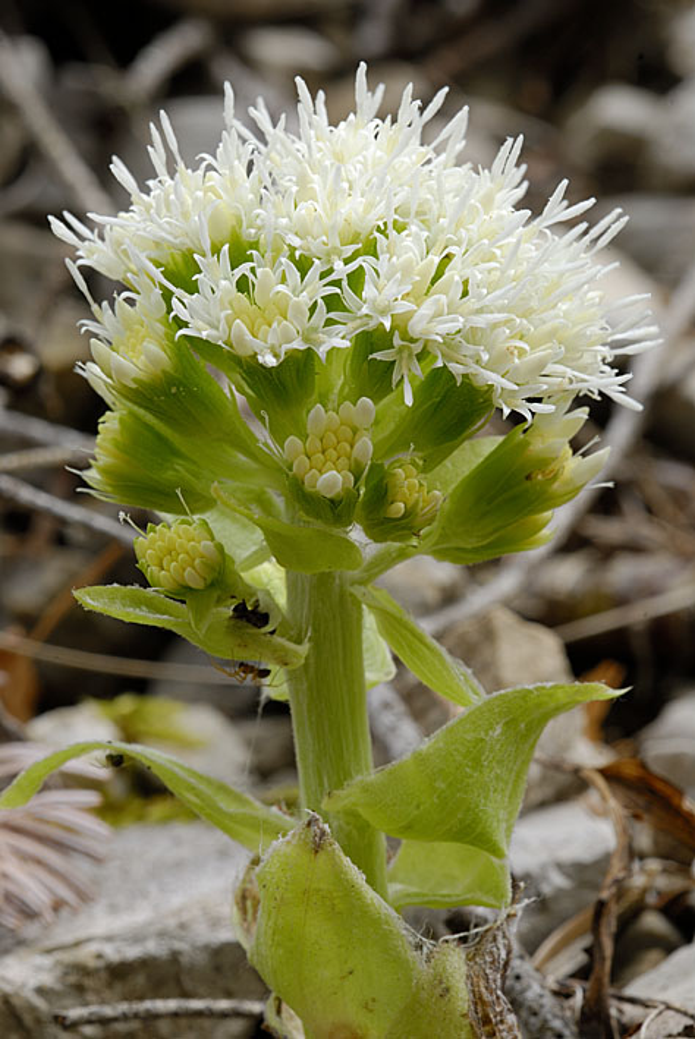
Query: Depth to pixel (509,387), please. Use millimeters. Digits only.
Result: 156
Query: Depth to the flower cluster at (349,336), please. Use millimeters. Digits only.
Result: 160
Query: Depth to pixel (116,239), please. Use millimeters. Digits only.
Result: 168
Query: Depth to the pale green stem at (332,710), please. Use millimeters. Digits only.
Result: 172
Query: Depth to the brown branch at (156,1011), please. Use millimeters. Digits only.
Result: 191
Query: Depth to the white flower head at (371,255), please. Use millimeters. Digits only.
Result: 164
